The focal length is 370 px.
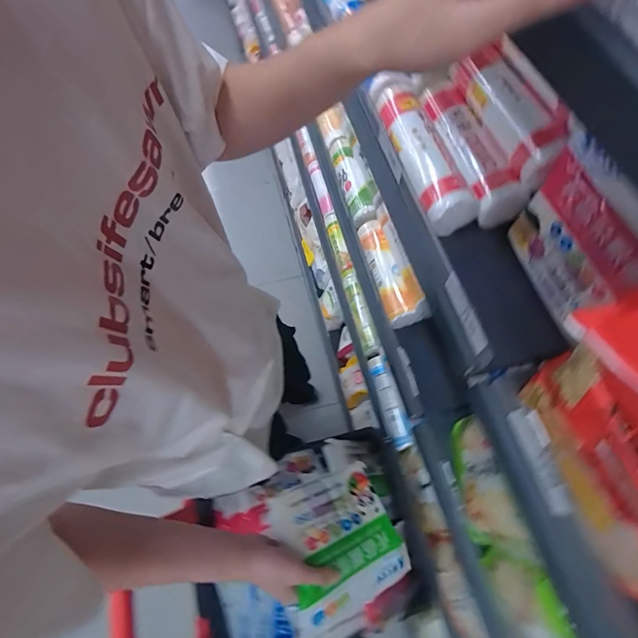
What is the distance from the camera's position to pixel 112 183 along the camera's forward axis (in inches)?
9.17

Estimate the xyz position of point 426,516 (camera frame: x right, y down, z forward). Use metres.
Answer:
(0.241, 0.444, 0.827)

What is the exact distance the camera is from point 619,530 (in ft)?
0.998

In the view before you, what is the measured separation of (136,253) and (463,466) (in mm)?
595

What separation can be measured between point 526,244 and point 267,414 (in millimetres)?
430

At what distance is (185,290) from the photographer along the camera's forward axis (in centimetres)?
32.8

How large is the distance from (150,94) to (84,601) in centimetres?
36.6

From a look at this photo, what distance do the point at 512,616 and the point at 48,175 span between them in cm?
70.6

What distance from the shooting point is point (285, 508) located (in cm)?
52.9

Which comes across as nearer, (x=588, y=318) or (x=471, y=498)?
(x=588, y=318)

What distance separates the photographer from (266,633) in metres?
0.729

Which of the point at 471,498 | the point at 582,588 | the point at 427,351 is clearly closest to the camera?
the point at 582,588

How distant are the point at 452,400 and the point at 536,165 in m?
0.472

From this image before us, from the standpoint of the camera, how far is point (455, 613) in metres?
0.740

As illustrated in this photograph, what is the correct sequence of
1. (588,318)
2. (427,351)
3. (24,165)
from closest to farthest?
1. (24,165)
2. (588,318)
3. (427,351)

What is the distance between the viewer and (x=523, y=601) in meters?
0.480

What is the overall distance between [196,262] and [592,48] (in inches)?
12.53

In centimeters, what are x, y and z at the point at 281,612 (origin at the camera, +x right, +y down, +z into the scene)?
(-7.4, 58.7, 73.4)

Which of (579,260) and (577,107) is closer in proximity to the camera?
(577,107)

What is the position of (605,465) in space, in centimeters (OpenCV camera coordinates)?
(23.2, 11.8, 29.7)

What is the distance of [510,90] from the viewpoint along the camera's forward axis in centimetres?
48.8

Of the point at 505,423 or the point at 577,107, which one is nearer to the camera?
the point at 577,107

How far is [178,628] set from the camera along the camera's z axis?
0.587m
